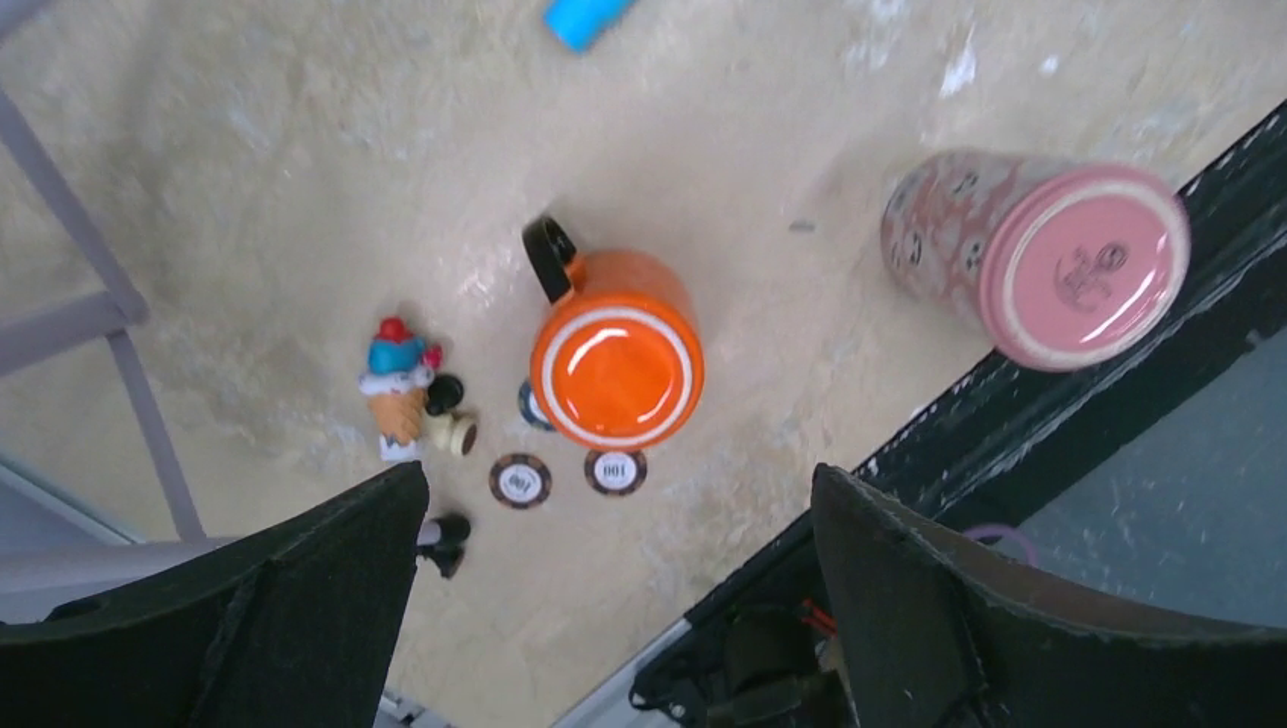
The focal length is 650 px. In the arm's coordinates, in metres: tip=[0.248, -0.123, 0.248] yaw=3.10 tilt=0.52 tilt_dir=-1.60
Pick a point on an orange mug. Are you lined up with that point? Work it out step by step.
Orange mug: pixel (618, 370)
Where the gripper would land: (635, 315)
Gap right in the picture ≈ -0.008 m
Gap up in the picture ≈ -0.027 m
Picture right, in the arm's axes = (cos(yaw), sin(yaw)) = (cos(3.10), sin(3.10)) = (-0.999, 0.042)
Picture up, in the arm's axes = (-sin(yaw), cos(yaw)) = (-0.042, -0.999)
Move = gap right × picture right + gap up × picture up = -0.008 × (-0.999, 0.042) + (-0.027) × (-0.042, -0.999) = (0.009, 0.027) m
Goal = tip + move = (0.248, -0.123) + (0.009, 0.027) = (0.257, -0.096) m
Length of the move = √(0.009² + 0.027²) = 0.028 m
Lined up (within 0.02 m)? 0.028 ≥ 0.02, so no
